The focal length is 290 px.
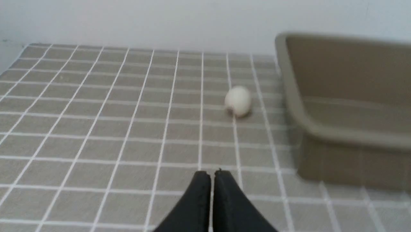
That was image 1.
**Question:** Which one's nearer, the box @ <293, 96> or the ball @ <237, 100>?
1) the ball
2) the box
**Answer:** 2

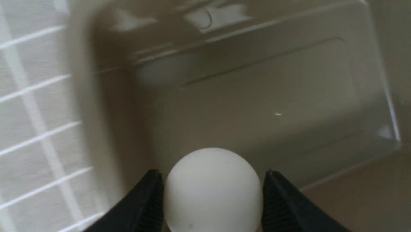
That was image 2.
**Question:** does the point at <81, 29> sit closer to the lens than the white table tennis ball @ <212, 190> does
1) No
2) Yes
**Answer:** 1

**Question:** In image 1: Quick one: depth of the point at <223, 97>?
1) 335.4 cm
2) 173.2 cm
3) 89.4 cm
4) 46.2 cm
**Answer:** 4

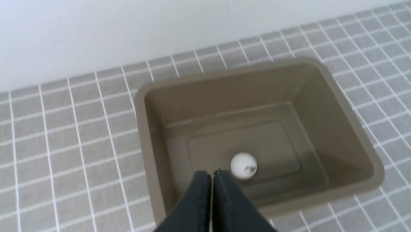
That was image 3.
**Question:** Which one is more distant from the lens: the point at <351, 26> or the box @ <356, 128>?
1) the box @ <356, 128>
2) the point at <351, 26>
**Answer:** 2

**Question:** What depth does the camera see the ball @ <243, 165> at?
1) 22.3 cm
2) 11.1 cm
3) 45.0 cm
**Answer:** 3

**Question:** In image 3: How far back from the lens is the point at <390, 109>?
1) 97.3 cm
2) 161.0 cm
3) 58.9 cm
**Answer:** 3

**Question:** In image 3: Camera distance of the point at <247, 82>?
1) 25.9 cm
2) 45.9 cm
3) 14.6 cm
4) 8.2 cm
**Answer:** 2

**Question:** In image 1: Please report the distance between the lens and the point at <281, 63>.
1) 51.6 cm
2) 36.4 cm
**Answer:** 2

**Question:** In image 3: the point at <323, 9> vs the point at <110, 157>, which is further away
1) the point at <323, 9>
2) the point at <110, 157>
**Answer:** 1

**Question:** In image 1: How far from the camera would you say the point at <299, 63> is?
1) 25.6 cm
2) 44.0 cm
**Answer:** 2

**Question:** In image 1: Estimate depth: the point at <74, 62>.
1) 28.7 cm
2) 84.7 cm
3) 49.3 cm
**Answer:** 3

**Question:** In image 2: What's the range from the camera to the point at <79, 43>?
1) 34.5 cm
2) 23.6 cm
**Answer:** 2

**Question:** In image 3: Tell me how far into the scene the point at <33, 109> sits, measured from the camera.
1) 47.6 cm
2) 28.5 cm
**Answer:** 1

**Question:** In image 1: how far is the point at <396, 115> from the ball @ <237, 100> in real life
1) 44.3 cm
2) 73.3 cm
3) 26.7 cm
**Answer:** 3

